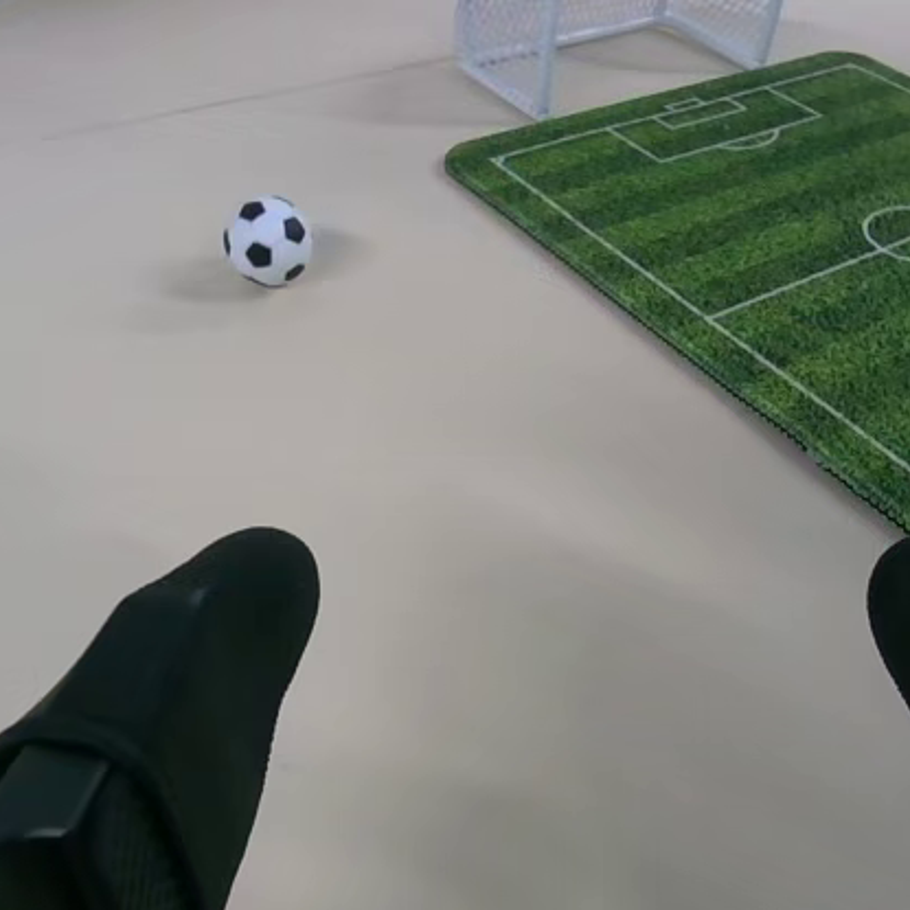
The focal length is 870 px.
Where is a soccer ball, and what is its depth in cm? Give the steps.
Pixel: (266, 242)
Opposite edges: (246, 278), (293, 208)
Size in pixels = √((293 − 246)² + (278 − 208)²) = 84 px
Real size ≈ 2.3 cm
Depth = focal length × real size / size in pixels = 870 × 2.3 / 84 = 23.8 cm
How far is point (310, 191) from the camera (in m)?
0.28
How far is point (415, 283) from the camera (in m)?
0.24
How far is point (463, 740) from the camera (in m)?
0.14
